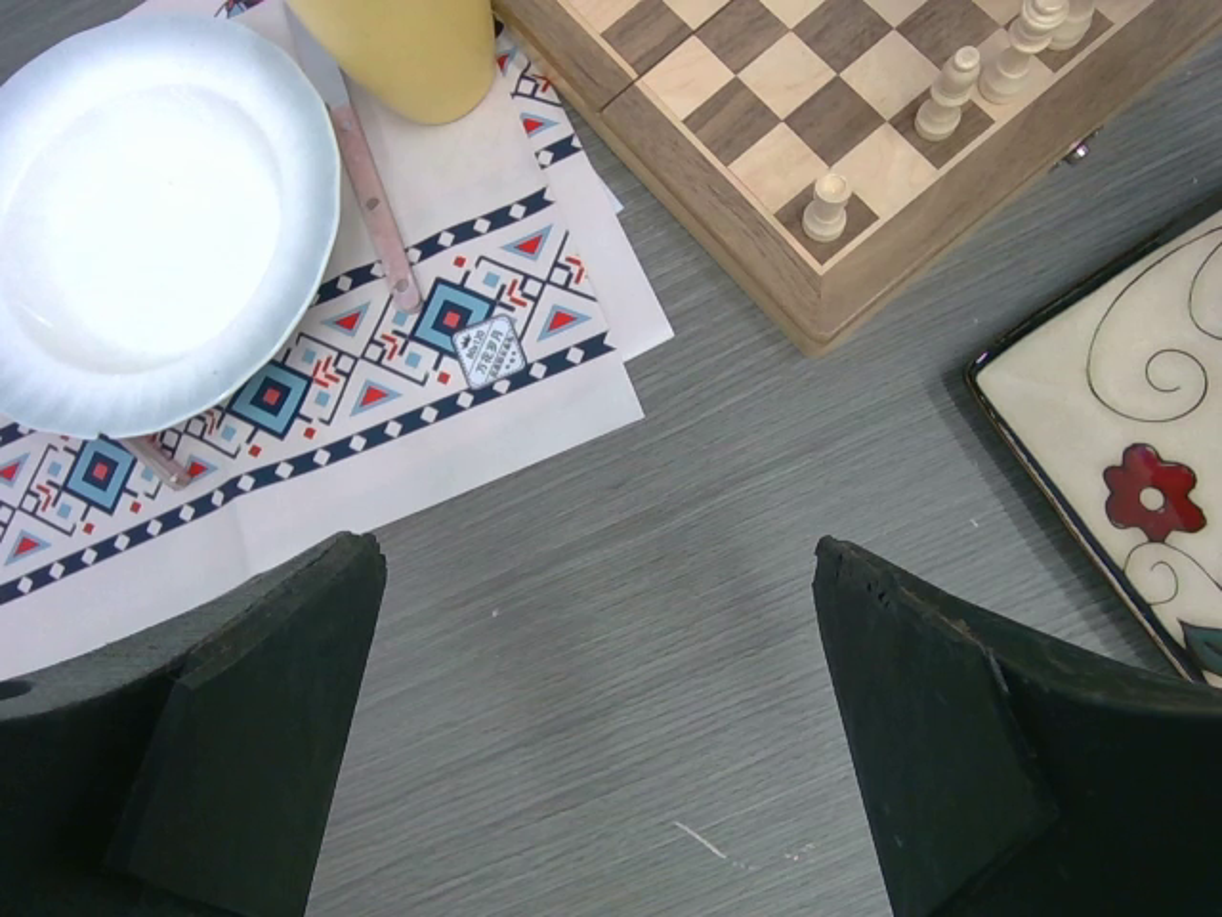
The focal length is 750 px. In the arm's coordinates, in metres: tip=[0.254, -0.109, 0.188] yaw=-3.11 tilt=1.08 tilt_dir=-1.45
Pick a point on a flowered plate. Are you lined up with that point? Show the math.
Flowered plate: at (1089, 400)
Going straight down, the gripper lands at: (667, 586)
Gap right in the picture ~ 0.168 m
Gap up in the picture ~ 0.070 m
Picture right, in the arm's axes = (cos(yaw), sin(yaw)) = (cos(-3.11), sin(-3.11)) = (-1.000, -0.032)
Picture up, in the arm's axes = (-sin(yaw), cos(yaw)) = (0.032, -1.000)
Move = gap right * picture right + gap up * picture up = 0.168 * (-1.000, -0.032) + 0.070 * (0.032, -1.000) = (-0.166, -0.075) m
Goal = tip + move = (0.254, -0.109) + (-0.166, -0.075) = (0.088, -0.184) m
Distance to move = sqrt((-0.166)**2 + (-0.075)**2) = 0.182 m
Lined up (within 0.02 m)? 0.182 >= 0.02, so no
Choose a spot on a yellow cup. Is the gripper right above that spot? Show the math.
Yellow cup: at (392, 50)
Going straight down, the gripper lands at: (667, 586)
Gap right in the picture ~ -0.102 m
Gap up in the picture ~ 0.213 m
Picture right, in the arm's axes = (cos(yaw), sin(yaw)) = (cos(-3.11), sin(-3.11)) = (-1.000, -0.032)
Picture up, in the arm's axes = (-sin(yaw), cos(yaw)) = (0.032, -1.000)
Move = gap right * picture right + gap up * picture up = -0.102 * (-1.000, -0.032) + 0.213 * (0.032, -1.000) = (0.109, -0.210) m
Goal = tip + move = (0.254, -0.109) + (0.109, -0.210) = (0.363, -0.319) m
Distance to move = sqrt(0.109**2 + (-0.210)**2) = 0.237 m
Lined up (within 0.02 m)? 0.237 >= 0.02, so no
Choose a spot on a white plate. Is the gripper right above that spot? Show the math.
White plate: at (134, 191)
Going straight down, the gripper lands at: (667, 586)
Gap right in the picture ~ -0.261 m
Gap up in the picture ~ 0.195 m
Picture right, in the arm's axes = (cos(yaw), sin(yaw)) = (cos(-3.11), sin(-3.11)) = (-1.000, -0.032)
Picture up, in the arm's axes = (-sin(yaw), cos(yaw)) = (0.032, -1.000)
Move = gap right * picture right + gap up * picture up = -0.261 * (-1.000, -0.032) + 0.195 * (0.032, -1.000) = (0.267, -0.187) m
Goal = tip + move = (0.254, -0.109) + (0.267, -0.187) = (0.521, -0.296) m
Distance to move = sqrt(0.267**2 + (-0.187)**2) = 0.326 m
Lined up (within 0.02 m)? 0.326 >= 0.02, so no
